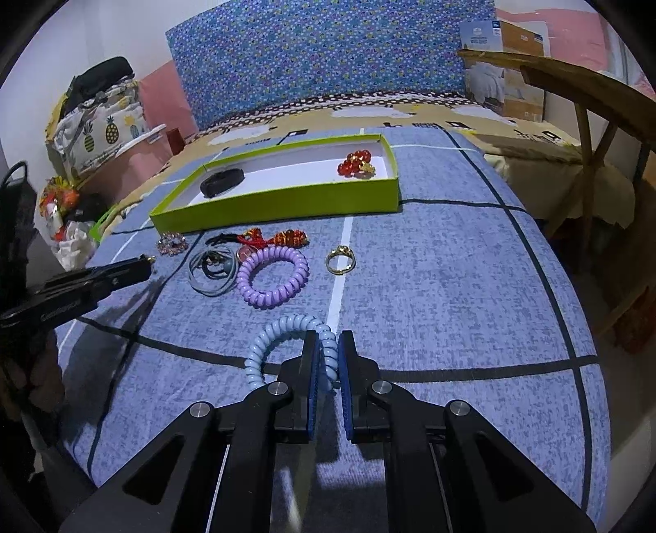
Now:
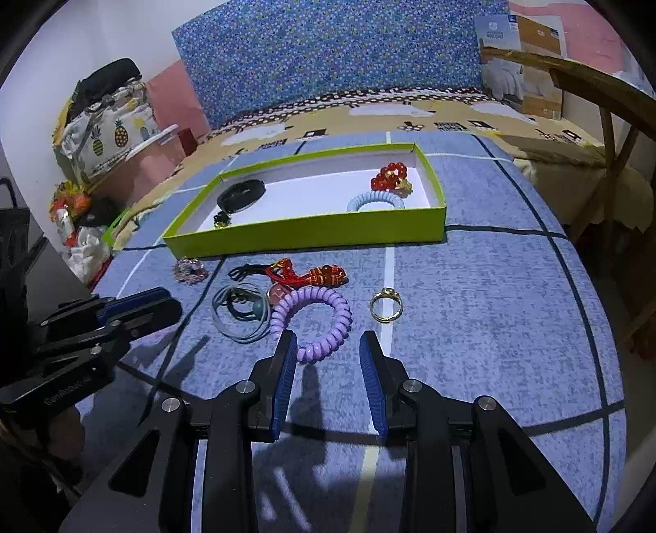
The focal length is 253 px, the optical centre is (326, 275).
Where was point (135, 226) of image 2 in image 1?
[122, 219]
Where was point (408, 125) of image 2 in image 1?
[386, 126]
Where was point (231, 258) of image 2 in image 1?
[209, 231]
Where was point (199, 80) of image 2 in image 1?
[189, 81]
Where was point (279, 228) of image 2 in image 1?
[251, 201]
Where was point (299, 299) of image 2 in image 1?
[263, 257]
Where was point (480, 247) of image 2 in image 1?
[433, 215]
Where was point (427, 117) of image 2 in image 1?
[406, 118]
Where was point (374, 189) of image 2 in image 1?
[340, 173]
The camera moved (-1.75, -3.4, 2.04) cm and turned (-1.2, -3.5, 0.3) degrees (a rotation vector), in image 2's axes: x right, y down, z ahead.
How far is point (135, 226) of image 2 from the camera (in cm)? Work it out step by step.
Same point in image 1: (122, 219)
Lens distortion: too large to triangulate
Estimated depth ≈ 64.9 cm
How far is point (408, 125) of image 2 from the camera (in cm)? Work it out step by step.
Same point in image 1: (386, 126)
Lens distortion: too large to triangulate
Estimated depth ≈ 62.2 cm
